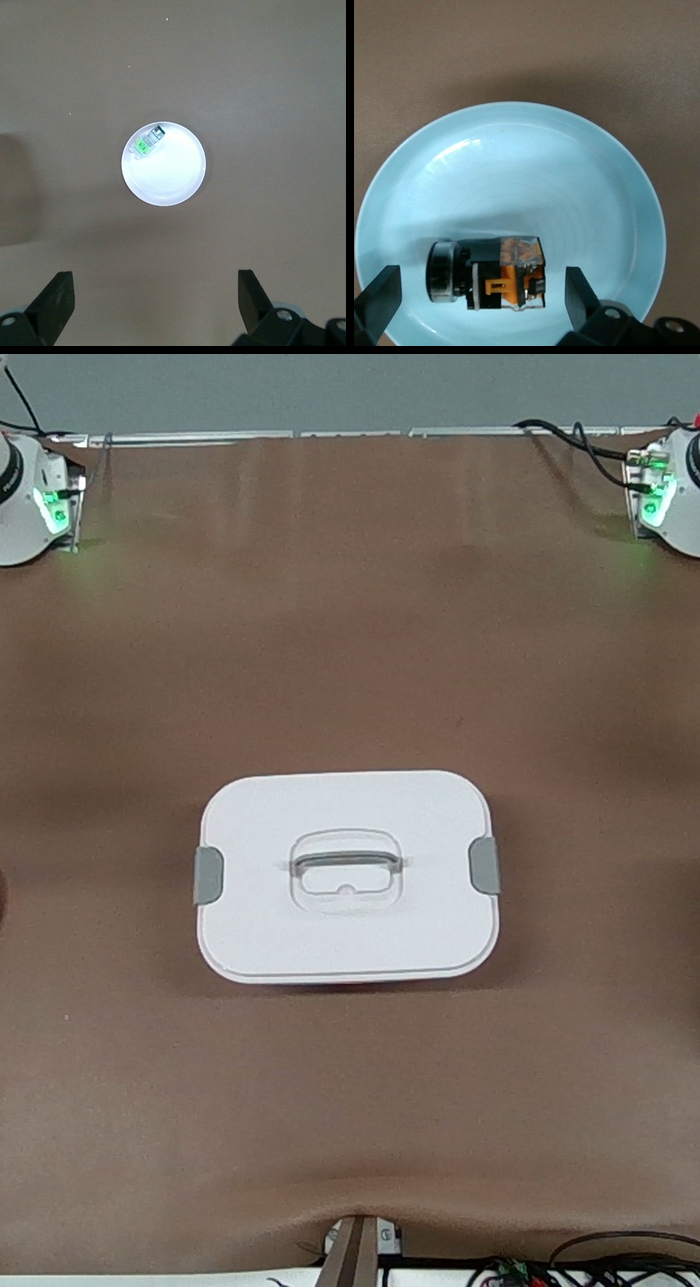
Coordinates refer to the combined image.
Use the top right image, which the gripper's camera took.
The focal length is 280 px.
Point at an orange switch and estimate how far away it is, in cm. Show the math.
Location: (487, 274)
Edge pixels: (426, 273), (544, 273)
Span in pixels = 544 − 426 = 118 px
True span ≈ 6.5 cm
Distance = focal length × true span / span in pixels = 280 × 6.5 / 118 = 15.4 cm
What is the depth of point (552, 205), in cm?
17.6
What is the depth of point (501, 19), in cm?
15.8
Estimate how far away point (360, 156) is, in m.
0.173
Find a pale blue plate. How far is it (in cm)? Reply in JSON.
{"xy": [592, 165], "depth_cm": 16.7}
